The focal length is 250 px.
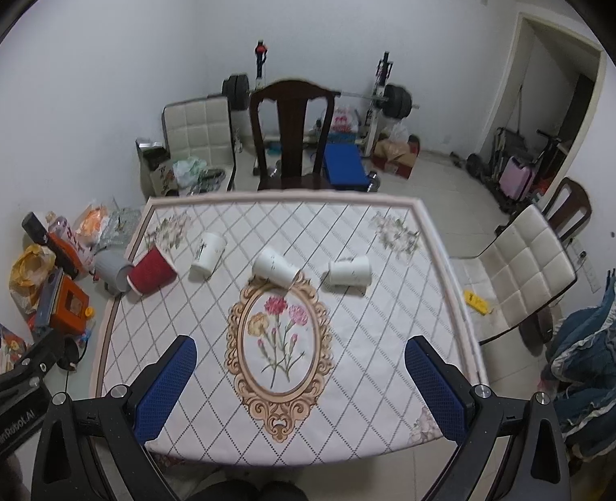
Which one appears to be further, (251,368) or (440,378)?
(251,368)

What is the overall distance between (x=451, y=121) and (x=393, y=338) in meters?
2.794

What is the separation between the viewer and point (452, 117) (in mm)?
2167

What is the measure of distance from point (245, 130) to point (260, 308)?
2.153 m

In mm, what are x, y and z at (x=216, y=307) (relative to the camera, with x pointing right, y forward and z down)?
(-201, 511, 123)

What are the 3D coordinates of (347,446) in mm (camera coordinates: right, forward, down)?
(76, 348, 356)

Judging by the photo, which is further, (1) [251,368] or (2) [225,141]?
(2) [225,141]

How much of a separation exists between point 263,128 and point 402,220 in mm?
2000

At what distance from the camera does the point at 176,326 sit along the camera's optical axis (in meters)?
0.472

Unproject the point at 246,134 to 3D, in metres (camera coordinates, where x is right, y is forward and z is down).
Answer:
(-0.593, 2.219, -1.145)

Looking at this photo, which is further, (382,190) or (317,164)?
(382,190)

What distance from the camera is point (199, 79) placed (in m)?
1.556

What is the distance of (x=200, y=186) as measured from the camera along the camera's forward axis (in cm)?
124.4

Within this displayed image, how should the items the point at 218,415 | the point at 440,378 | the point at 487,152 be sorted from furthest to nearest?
the point at 487,152
the point at 218,415
the point at 440,378

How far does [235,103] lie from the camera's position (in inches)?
65.52

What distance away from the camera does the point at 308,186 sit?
135.4cm

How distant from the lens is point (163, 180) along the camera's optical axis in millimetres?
1048

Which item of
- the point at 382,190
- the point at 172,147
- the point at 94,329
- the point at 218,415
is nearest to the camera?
the point at 218,415

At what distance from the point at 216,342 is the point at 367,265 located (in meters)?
0.355

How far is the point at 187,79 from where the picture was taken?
4.426ft

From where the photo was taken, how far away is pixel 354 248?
0.638 meters

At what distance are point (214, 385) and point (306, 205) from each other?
21.10 inches

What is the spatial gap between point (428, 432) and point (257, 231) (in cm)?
63.4
